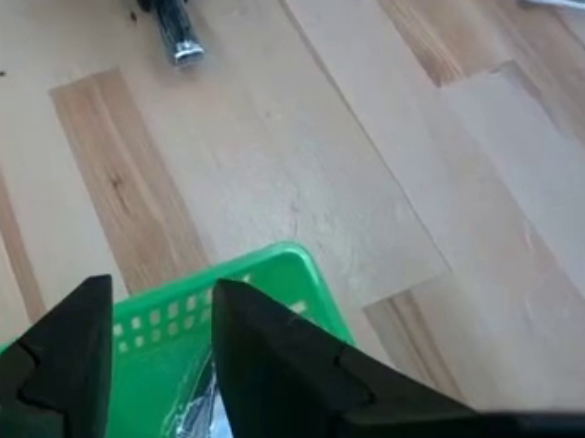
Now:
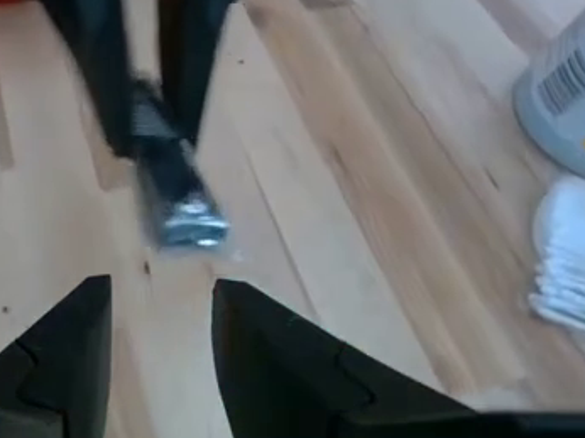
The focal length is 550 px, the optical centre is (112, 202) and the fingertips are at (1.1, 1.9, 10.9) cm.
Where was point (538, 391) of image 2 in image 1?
[527, 72]
